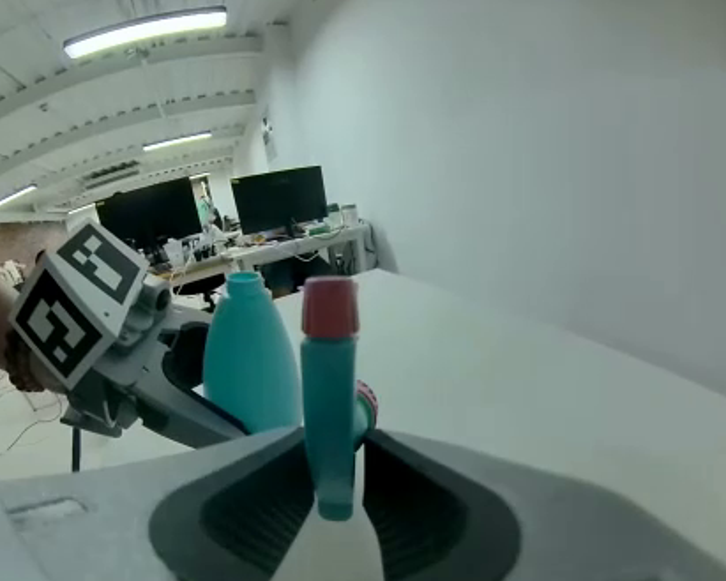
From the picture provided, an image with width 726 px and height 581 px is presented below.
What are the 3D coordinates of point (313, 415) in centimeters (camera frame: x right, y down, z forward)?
(-1.6, 4.1, 8.1)

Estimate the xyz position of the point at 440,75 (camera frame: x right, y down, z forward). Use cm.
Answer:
(37.5, -100.2, 103.3)

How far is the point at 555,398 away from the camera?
241 millimetres

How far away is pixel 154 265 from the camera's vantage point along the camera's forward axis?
130.5cm

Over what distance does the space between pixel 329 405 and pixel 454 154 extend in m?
1.341

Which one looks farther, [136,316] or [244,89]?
[244,89]

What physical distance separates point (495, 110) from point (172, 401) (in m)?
1.286

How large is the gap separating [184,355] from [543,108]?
1.201m

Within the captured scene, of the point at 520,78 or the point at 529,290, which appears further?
the point at 529,290

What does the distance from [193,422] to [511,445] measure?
255 mm

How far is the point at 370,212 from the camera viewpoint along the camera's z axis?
1.849 meters

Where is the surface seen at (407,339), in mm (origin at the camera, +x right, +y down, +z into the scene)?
(67, 75, 396)

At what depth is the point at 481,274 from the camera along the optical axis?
1.245m

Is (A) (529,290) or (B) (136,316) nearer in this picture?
(B) (136,316)

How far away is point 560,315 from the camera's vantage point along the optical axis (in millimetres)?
936

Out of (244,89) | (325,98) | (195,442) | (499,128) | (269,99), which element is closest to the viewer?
(195,442)

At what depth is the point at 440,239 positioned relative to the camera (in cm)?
140.4

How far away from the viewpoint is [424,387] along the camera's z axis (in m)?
0.294

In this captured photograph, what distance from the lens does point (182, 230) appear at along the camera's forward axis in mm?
1392

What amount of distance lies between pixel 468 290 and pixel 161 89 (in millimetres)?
4172

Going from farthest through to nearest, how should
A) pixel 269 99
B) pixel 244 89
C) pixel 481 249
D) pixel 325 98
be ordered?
pixel 244 89 → pixel 269 99 → pixel 325 98 → pixel 481 249

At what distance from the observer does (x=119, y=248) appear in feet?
0.491

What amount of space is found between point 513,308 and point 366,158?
1300 mm
